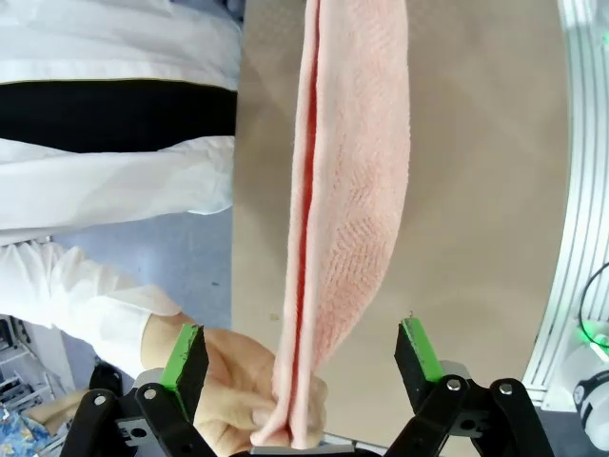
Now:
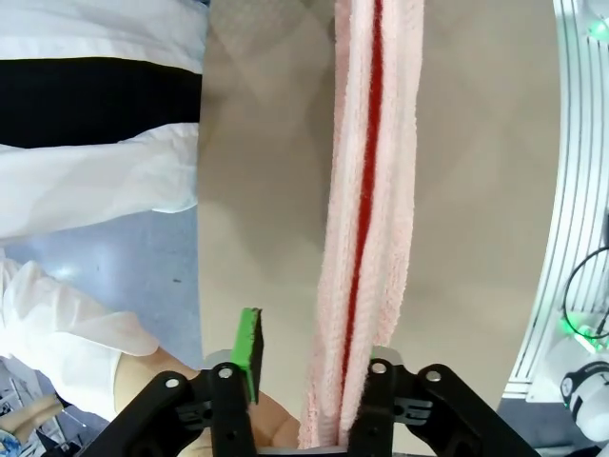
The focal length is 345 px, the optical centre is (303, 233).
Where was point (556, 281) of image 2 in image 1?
[572, 288]
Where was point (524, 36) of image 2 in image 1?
[532, 48]
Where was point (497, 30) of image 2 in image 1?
[505, 44]
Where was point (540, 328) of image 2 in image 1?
[556, 336]
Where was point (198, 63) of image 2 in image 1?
[232, 81]
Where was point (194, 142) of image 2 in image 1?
[229, 153]
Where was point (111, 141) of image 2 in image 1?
[152, 149]
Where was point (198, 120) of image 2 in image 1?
[234, 133]
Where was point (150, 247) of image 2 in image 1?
[191, 251]
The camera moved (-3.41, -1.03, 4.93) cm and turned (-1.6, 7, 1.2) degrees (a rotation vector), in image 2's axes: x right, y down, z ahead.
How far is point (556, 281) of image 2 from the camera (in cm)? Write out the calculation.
In image 1: (572, 288)
Lens distortion: too large to triangulate
Depth by eye ≈ 58.0 cm
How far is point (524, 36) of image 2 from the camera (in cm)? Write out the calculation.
In image 1: (532, 48)
Lens distortion: too large to triangulate
Depth by eye ≈ 39.3 cm
